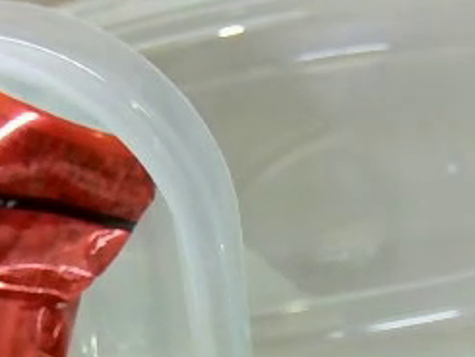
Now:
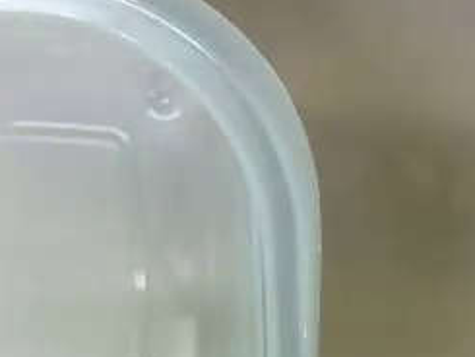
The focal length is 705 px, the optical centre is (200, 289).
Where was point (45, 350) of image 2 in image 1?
out of view
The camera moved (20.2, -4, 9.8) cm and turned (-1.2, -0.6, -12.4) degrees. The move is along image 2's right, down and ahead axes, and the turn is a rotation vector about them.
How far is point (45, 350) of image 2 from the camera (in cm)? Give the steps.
Match in image 1: out of view, so can't triangulate
Depth ~ 20.4 cm
